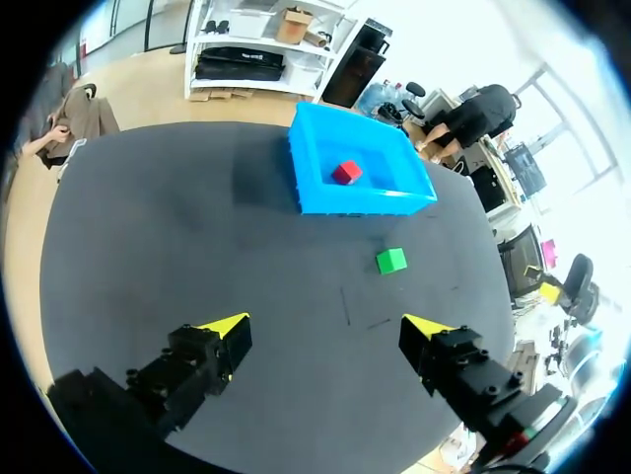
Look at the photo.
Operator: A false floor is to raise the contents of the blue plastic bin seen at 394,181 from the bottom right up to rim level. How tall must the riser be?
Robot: 2.7 inches.
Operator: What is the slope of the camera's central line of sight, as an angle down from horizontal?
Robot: 59°.
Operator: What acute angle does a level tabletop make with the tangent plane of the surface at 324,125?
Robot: 84°.
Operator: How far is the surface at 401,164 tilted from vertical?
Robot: 2°.
